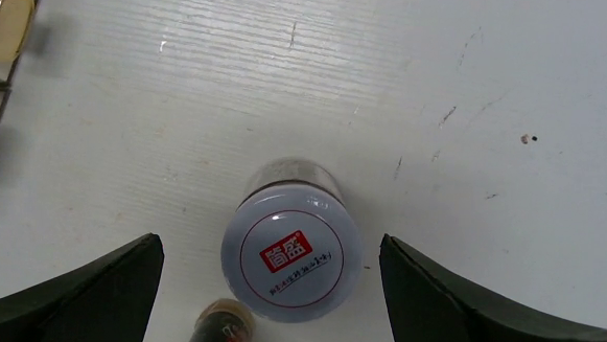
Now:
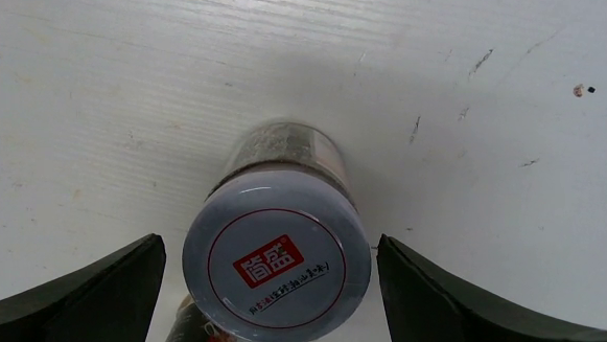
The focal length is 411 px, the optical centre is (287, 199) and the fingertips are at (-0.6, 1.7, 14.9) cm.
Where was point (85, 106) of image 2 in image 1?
[133, 144]
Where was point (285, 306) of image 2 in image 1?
[297, 289]
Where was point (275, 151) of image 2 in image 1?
[289, 174]
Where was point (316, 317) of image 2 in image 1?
[320, 298]
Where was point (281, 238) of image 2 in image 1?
[296, 233]
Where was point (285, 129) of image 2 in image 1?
[295, 163]
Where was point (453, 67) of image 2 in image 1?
[426, 119]
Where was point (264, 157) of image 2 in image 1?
[281, 178]
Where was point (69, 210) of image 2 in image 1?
[110, 231]
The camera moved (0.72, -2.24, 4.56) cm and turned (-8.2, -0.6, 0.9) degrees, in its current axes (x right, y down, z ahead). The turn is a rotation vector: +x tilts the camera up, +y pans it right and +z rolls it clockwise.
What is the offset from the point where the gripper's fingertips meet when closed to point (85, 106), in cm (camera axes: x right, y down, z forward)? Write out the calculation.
In image 1: (133, 144)
Lens distortion: small
With the camera's turn undone = (133, 144) rotated by (8.2, 0.6, -0.9) degrees = (132, 85)
Parallax in x = 132 - 85 = 47 px
Pixels from centre = 132 - 287 = -155 px
Depth = (focal length * move right - pixels from centre * move ahead) / parallax = (411 * 0.72 - (-155) * 4.56) / 47 = (295.92 - (-706.8)) / 47 = 1002.72 / 47 = 21.3 cm
Right of the camera ≈ -10.6 cm
Down from the camera ≈ -4.9 cm
From the fingertips = (right, down, depth) - fingertips = (-10.6, -4.9, 21.3) - (-0.6, 1.7, 14.9) = (-10.0, -6.6, 6.4) cm
If I closed now, would that point be between the fingertips? no
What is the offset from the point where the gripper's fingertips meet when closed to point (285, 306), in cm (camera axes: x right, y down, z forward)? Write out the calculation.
In image 1: (297, 289)
Lens distortion: small
With the camera's turn undone = (297, 289) rotated by (8.2, 0.6, -0.9) degrees = (302, 229)
Parallax in y = 229 - 306 = -77 px
Pixels from centre = 229 - 199 = 30 px
Depth = (focal length * move down - pixels from centre * move ahead) / parallax = (411 * (-2.24) - 30 * 4.56) / (-77) = (-920.64 - 136.8) / (-77) = -1057.44 / (-77) = 13.7 cm
Right of the camera = (x - centre x) * depth / focal length = (285 - 287) * 13.7 / 411 = -0.1 cm
Down from the camera = (y - centre y) * depth / focal length = (306 - 199) * 13.7 / 411 = 3.6 cm
From the fingertips = (right, down, depth) - fingertips = (-0.1, 3.6, 13.7) - (-0.6, 1.7, 14.9) = (0.5, 1.9, -1.2) cm
If I closed now, would that point be between the fingertips? yes
